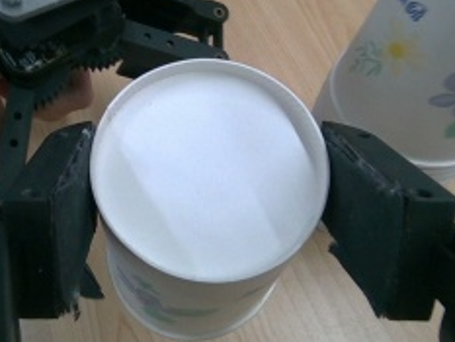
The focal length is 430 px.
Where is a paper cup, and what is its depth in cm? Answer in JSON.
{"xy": [207, 169], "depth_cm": 9.3}
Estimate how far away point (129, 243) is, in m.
0.085
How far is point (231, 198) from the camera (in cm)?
9.0
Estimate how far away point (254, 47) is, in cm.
33.3
